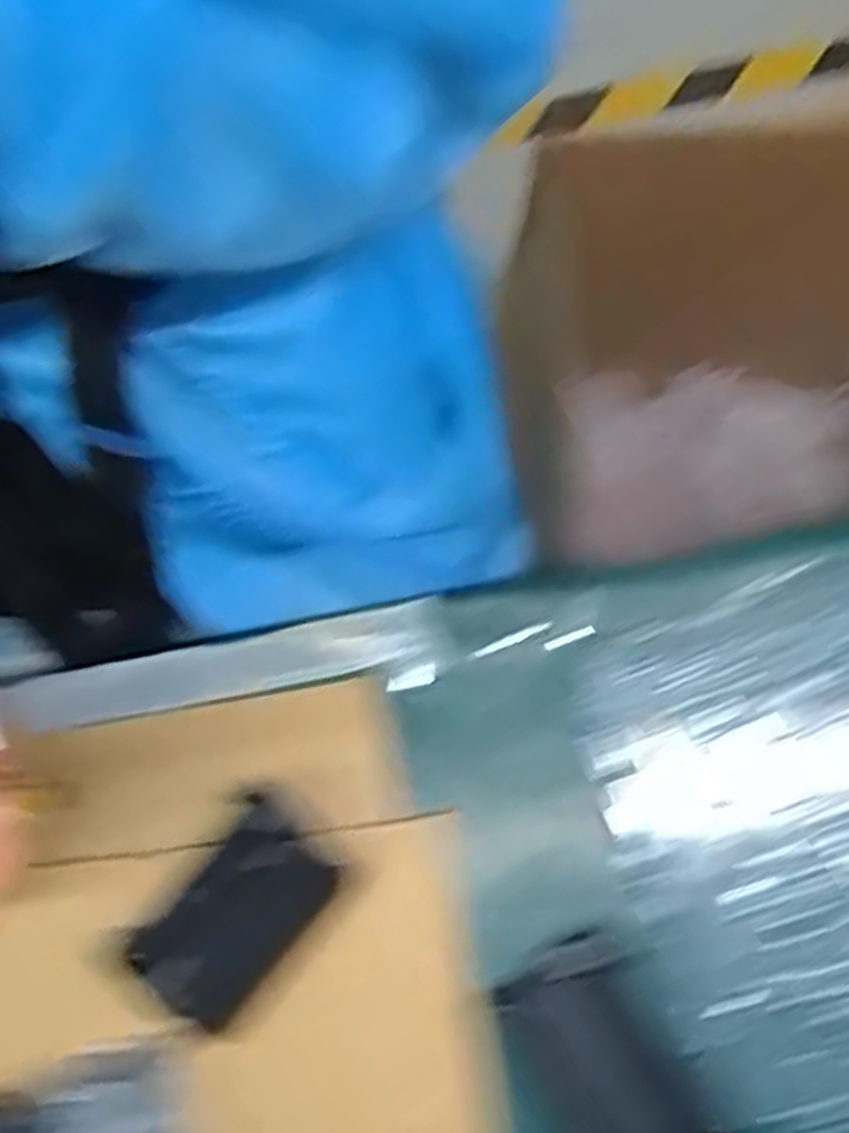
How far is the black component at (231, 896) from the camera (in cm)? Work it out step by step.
Edges: (301, 827), (159, 1000)
True span ≈ 6.8 cm
Span in pixels = √((301 - 159)² + (1000 - 827)²) = 224 px
Focal length ≈ 1050 px
Depth = focal length · true span / span in pixels = 1050 · 6.8 / 224 = 31.9 cm
